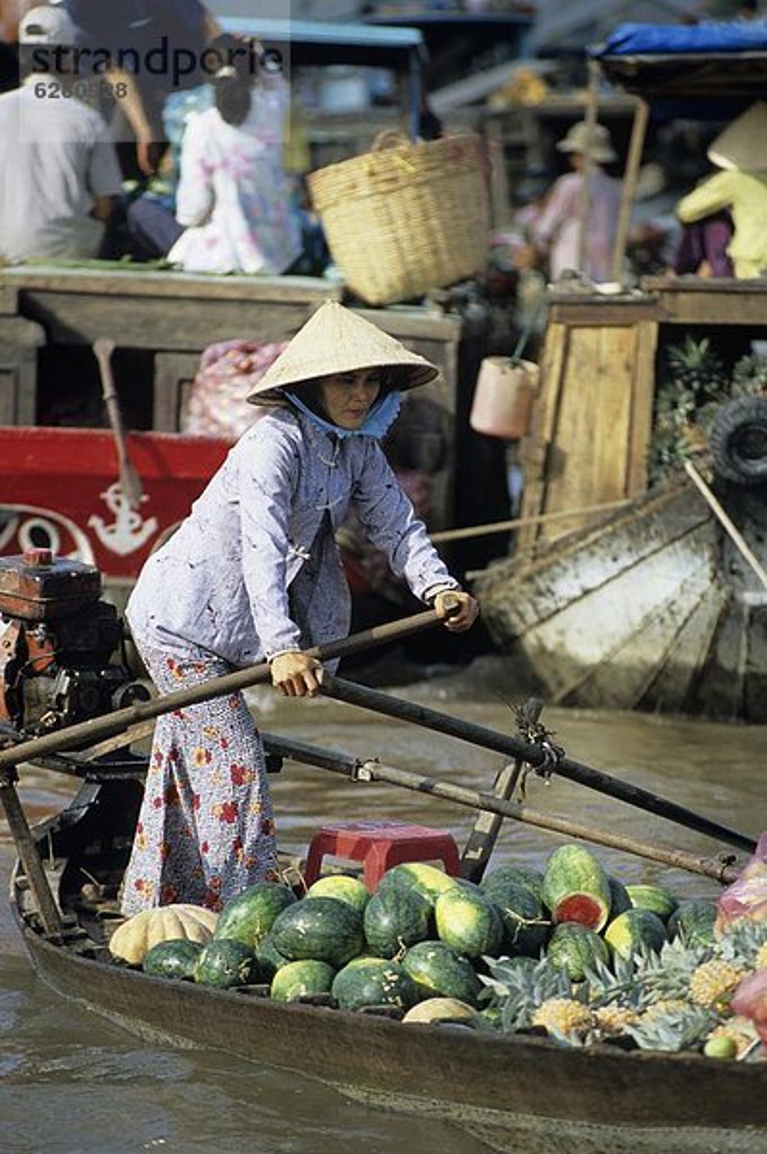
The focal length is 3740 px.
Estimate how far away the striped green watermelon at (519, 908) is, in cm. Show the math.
Opposite edges: (503, 871), (537, 956)
Physical size ≈ 21.3 cm
Size in pixels = √((537 - 503)² + (956 - 871)²) = 92 px
Distance = focal length · physical size / size in pixels = 3740 · 21.3 / 92 = 865.9 cm
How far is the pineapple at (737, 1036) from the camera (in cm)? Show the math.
Opposite edges: (703, 1047), (762, 1047)
Physical size ≈ 11.5 cm
Size in pixels = 762 - 703 = 59 px
Distance = focal length · physical size / size in pixels = 3740 · 11.5 / 59 = 729.0 cm
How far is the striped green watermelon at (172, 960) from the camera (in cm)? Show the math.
Opposite edges: (143, 960), (199, 960)
Physical size ≈ 13.0 cm
Size in pixels = 199 - 143 = 56 px
Distance = focal length · physical size / size in pixels = 3740 · 13.0 / 56 = 868.2 cm
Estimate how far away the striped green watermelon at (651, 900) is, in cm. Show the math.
Opposite edges: (625, 886), (676, 908)
Physical size ≈ 13.5 cm
Size in pixels = √((676 - 625)² + (908 - 886)²) = 56 px
Distance = focal length · physical size / size in pixels = 3740 · 13.5 / 56 = 901.6 cm
